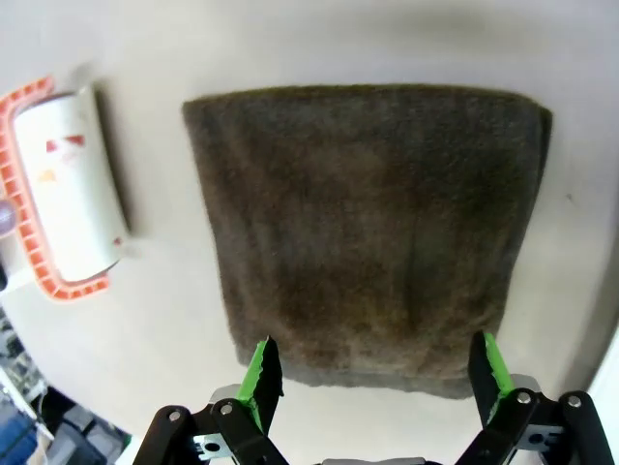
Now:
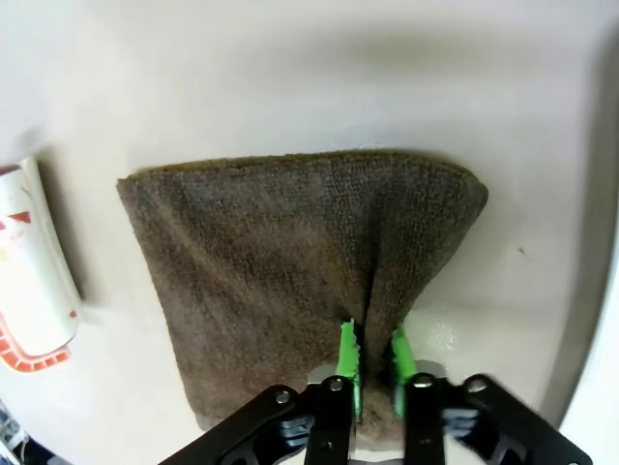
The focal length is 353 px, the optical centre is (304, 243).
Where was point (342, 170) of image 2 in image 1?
[408, 98]
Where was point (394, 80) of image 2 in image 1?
[456, 25]
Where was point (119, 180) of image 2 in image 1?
[185, 103]
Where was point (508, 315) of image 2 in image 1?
[551, 264]
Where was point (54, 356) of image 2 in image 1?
[93, 285]
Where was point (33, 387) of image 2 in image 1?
[61, 328]
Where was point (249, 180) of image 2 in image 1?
[314, 104]
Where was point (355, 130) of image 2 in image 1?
[419, 67]
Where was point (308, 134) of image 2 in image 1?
[373, 67]
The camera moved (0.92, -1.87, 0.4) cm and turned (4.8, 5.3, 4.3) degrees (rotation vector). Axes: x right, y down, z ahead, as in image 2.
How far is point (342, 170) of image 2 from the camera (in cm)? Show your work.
Same point in image 1: (408, 98)
Lens distortion: too large to triangulate
Depth ~ 12.6 cm
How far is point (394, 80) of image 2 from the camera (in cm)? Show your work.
Same point in image 1: (456, 25)
Lens distortion: too large to triangulate
Depth ~ 11.5 cm
